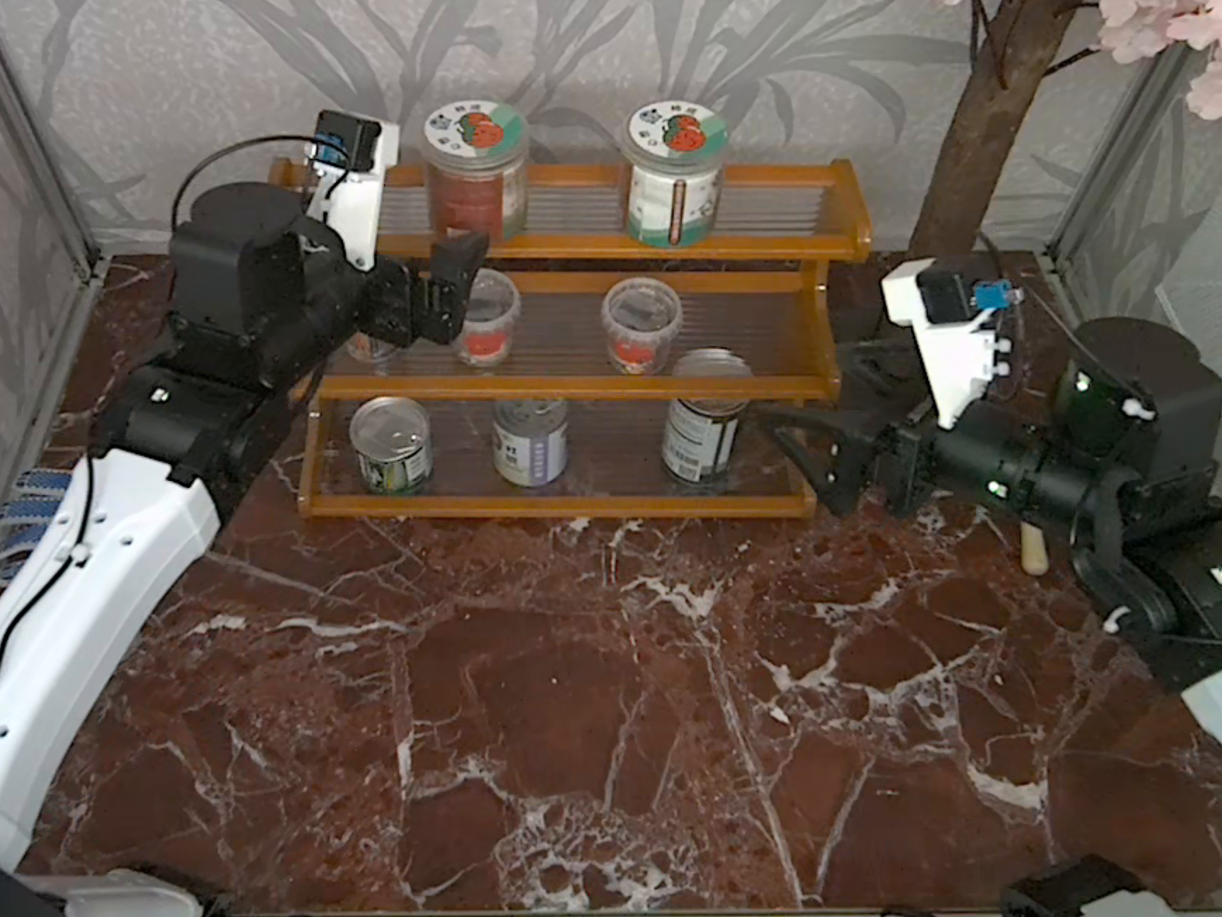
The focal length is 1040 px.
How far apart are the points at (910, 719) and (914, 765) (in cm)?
3.8
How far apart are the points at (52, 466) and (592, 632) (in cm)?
56.4
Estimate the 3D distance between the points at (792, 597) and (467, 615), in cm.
29.8
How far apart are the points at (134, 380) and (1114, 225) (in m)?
1.106
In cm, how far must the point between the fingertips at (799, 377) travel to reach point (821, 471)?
7.7
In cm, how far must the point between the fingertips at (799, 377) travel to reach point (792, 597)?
35.7
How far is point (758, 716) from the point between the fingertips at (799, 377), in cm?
36.2
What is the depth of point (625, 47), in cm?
107.1
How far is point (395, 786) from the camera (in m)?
0.846
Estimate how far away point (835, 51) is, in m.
1.084
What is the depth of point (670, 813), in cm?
83.0
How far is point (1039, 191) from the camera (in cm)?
121.6
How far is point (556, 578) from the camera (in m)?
0.965
